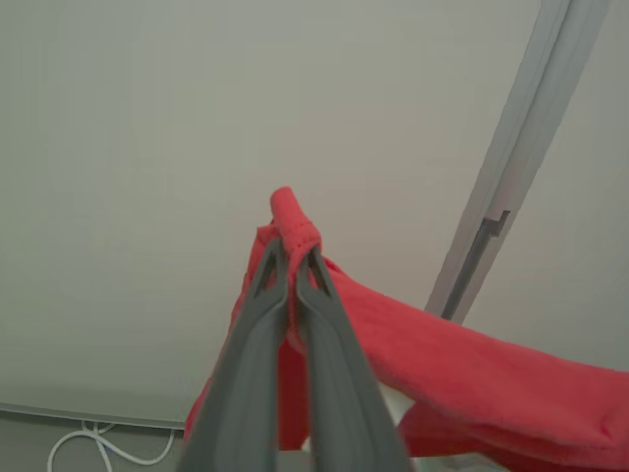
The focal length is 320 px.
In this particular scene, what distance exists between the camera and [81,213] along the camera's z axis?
13.70 inches

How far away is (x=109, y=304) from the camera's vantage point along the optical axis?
15.87 inches

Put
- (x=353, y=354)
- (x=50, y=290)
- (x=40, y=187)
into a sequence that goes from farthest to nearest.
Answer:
(x=50, y=290)
(x=40, y=187)
(x=353, y=354)

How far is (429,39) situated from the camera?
0.300 meters

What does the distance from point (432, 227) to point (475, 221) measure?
0.170ft

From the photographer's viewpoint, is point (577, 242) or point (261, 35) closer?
point (261, 35)

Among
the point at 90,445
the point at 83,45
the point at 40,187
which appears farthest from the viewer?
the point at 90,445

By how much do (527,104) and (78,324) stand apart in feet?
1.969

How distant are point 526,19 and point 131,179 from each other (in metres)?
0.425

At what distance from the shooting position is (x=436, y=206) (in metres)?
0.371

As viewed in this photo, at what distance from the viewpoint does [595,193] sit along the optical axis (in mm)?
379

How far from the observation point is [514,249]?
0.409 metres

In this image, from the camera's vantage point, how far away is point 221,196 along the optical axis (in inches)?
13.73

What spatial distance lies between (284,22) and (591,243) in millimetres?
447

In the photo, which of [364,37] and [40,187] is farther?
[40,187]

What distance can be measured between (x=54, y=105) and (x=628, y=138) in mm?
611

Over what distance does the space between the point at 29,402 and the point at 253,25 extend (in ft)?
2.085

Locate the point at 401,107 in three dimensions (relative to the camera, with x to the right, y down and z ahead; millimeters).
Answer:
(88, -129, 322)

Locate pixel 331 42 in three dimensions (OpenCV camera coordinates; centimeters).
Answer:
(1.6, -18.2, 29.5)

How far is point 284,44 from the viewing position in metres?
0.293

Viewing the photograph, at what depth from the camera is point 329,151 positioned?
336 mm

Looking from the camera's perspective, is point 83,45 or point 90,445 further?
point 90,445

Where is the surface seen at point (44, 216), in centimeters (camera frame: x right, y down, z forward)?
(-31.0, -2.3, 34.7)
